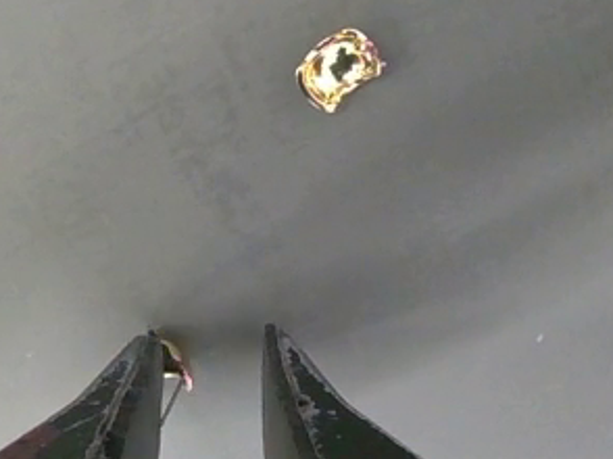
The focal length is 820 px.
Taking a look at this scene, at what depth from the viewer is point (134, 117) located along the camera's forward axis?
0.130 metres

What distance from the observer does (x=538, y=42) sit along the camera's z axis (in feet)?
0.439

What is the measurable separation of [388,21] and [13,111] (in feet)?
0.199

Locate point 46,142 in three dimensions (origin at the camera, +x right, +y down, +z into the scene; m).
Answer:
(-0.042, -0.014, 0.130)

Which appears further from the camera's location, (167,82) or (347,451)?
(167,82)

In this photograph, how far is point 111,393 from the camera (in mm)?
109

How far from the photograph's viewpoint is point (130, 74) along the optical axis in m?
0.127

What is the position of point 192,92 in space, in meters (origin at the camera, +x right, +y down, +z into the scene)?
(-0.018, -0.022, 0.130)

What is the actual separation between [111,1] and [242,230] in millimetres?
44

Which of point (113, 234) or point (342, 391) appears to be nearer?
point (113, 234)

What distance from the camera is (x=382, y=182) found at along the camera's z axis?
0.465ft

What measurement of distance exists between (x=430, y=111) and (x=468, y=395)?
2.41 inches

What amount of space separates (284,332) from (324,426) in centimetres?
5.3

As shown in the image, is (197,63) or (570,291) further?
(570,291)

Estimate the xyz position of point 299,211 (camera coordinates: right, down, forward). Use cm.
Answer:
(-0.2, -0.3, 14.2)

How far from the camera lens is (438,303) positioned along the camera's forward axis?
0.508 feet

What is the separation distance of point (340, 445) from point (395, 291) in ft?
0.198

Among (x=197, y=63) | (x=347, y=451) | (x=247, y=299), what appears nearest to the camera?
(x=347, y=451)

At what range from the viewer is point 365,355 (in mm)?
158

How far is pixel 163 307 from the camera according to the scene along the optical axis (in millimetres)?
147

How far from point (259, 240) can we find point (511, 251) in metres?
0.046

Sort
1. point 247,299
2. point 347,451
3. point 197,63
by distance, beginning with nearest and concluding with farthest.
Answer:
point 347,451, point 197,63, point 247,299

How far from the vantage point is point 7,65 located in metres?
0.124
